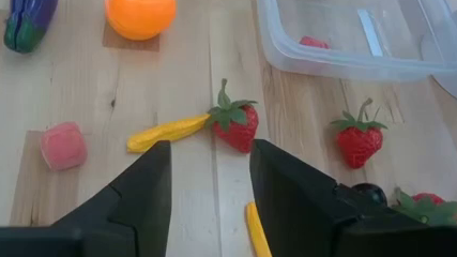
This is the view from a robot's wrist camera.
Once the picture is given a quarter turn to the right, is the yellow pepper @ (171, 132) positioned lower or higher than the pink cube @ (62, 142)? Lower
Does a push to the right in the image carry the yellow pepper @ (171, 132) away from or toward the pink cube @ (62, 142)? Away from
